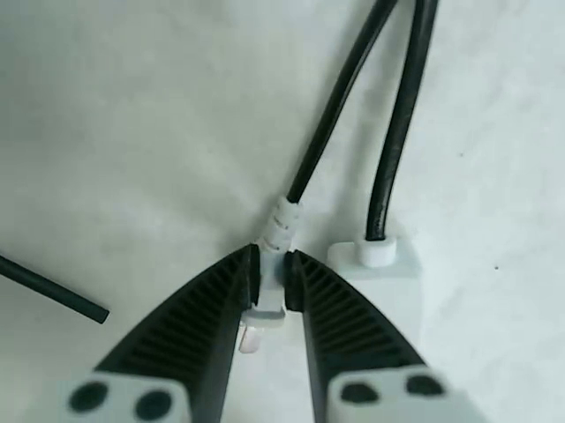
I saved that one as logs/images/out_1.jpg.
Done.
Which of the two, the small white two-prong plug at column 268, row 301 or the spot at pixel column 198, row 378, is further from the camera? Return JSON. {"result": "small white two-prong plug at column 268, row 301"}
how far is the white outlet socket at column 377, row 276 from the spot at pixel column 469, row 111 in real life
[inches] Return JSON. {"result_in": 2.1}
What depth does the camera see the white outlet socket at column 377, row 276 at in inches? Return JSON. {"result_in": 4.8}
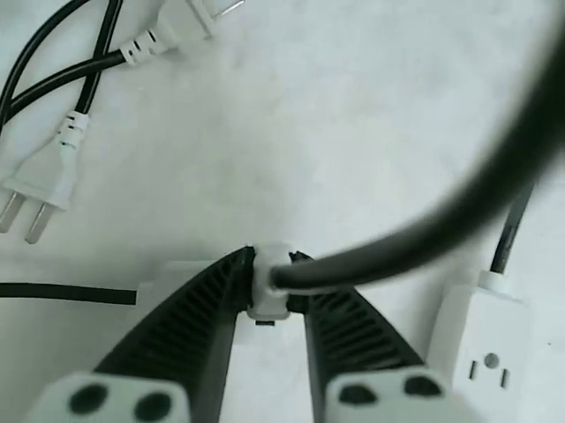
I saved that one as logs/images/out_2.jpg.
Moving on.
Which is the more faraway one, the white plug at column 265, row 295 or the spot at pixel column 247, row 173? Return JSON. {"result": "spot at pixel column 247, row 173"}
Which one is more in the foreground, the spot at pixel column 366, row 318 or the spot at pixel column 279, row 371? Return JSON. {"result": "spot at pixel column 366, row 318"}
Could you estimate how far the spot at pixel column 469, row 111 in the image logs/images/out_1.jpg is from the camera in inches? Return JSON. {"result_in": 4.0}
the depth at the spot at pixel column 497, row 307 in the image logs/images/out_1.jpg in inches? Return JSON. {"result_in": 5.6}
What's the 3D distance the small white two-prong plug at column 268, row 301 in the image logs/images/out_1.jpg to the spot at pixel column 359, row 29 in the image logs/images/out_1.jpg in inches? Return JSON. {"result_in": 3.3}
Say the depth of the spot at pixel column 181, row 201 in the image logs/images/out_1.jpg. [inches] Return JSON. {"result_in": 4.8}
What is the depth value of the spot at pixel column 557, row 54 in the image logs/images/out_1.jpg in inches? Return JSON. {"result_in": 3.6}
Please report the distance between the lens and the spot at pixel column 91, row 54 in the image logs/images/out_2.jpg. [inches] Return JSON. {"result_in": 6.7}
